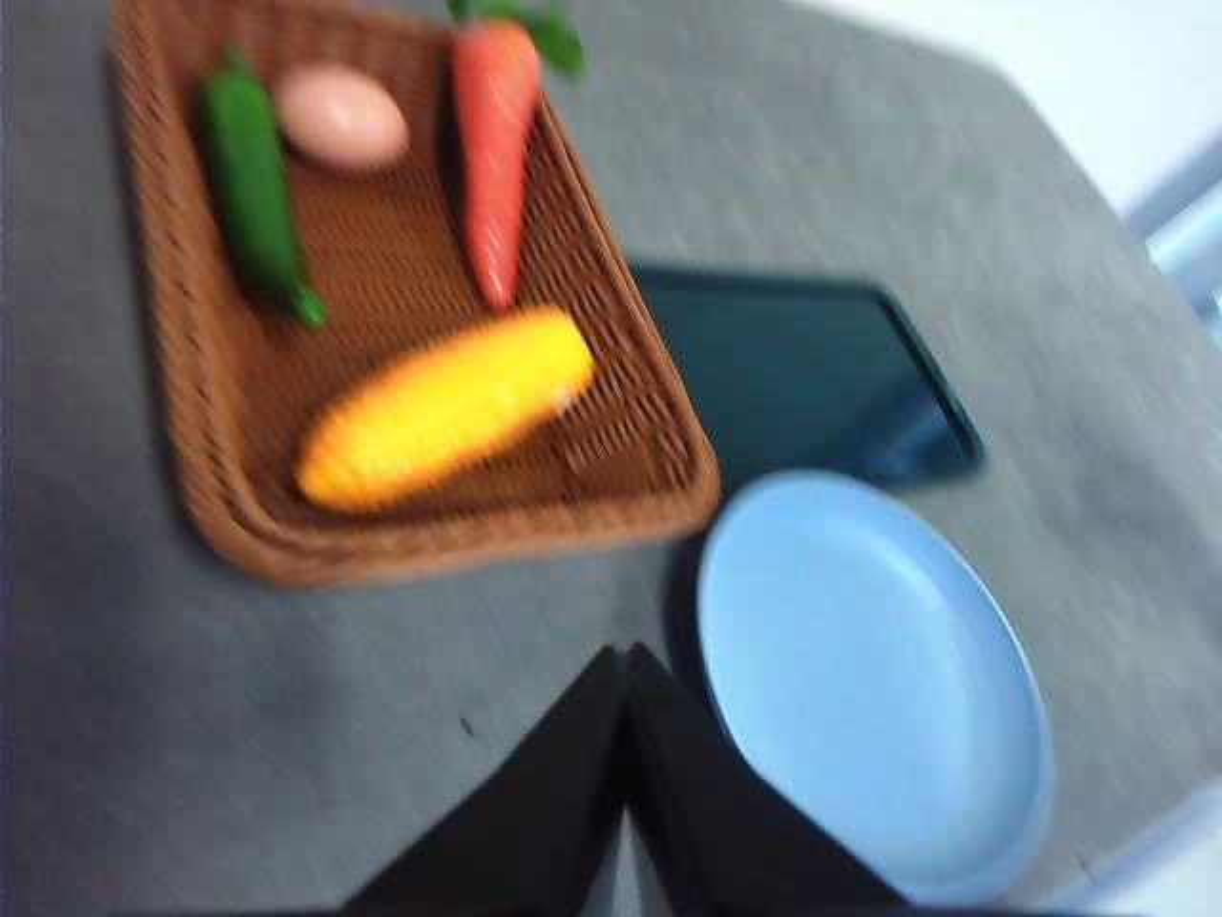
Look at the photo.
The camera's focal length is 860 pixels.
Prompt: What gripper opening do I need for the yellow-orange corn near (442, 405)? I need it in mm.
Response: 49 millimeters.

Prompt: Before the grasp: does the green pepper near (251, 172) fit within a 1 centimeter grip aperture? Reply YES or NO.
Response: NO.

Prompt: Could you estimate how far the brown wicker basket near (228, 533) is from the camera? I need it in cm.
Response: 24.4 centimeters.

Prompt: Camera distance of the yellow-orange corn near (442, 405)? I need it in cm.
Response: 31.7 centimeters.

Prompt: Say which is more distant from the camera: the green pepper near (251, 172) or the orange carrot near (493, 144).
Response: The orange carrot.

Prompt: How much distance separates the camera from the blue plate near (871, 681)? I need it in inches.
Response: 16.7 inches.

